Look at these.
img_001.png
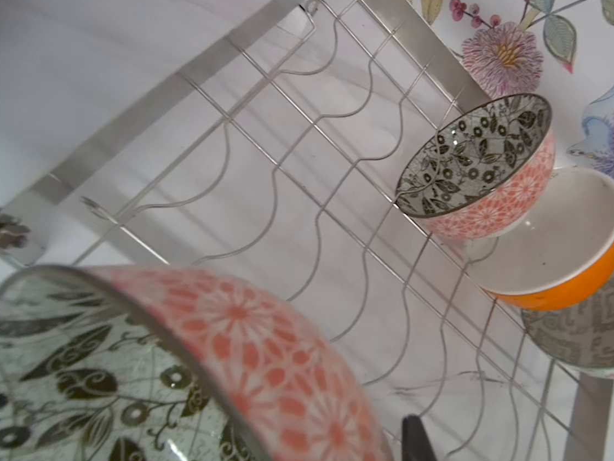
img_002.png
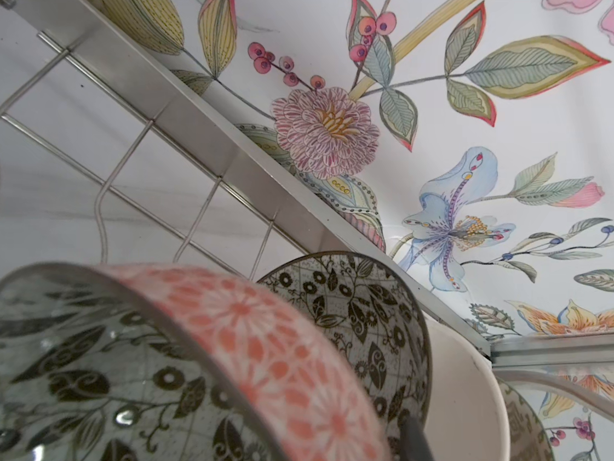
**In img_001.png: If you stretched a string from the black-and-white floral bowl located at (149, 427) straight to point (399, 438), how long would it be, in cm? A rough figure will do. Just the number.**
19

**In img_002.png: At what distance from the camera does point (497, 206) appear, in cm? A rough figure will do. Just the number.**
33

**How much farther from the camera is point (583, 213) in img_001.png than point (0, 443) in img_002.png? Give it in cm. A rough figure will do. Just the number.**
13

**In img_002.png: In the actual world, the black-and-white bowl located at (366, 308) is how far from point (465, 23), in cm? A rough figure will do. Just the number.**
17

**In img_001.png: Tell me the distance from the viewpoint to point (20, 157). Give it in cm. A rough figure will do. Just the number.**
23

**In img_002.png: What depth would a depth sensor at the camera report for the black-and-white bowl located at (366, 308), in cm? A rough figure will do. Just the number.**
19

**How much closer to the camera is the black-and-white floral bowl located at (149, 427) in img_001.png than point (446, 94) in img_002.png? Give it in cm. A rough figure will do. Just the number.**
13

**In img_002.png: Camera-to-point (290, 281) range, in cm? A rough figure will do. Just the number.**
20

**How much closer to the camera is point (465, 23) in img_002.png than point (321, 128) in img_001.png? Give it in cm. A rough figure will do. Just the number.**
8

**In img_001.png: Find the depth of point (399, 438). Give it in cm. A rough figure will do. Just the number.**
25

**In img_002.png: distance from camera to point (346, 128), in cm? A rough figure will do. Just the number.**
29

